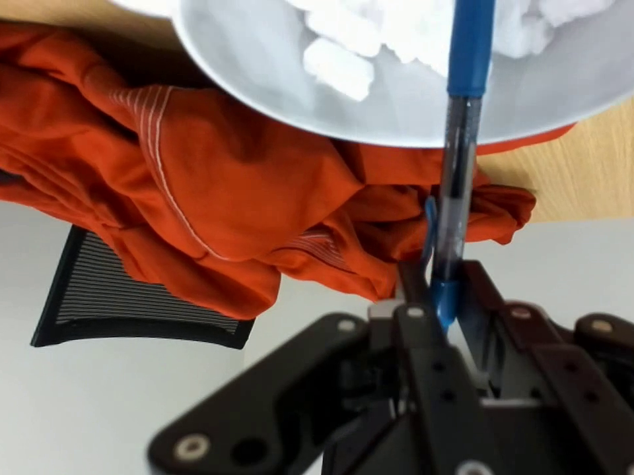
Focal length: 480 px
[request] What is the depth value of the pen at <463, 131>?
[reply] The distance between the lens and the pen at <463, 131> is 0.141 m.
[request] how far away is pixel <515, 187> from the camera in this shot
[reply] In this image, the depth of pixel <515, 187> is roughly 0.500 m.
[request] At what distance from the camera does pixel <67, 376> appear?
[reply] Pixel <67, 376> lies at roughly 1.300 m from the camera.
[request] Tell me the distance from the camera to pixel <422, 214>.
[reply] The distance from the camera to pixel <422, 214> comes out to 0.418 m.
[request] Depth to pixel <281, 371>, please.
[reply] The z-distance from the camera to pixel <281, 371> is 0.103 m.
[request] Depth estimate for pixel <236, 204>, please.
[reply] Measured from the camera, pixel <236, 204> is 0.270 m away.
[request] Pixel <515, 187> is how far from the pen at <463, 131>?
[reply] The distance from the pen at <463, 131> to pixel <515, 187> is 0.396 m.
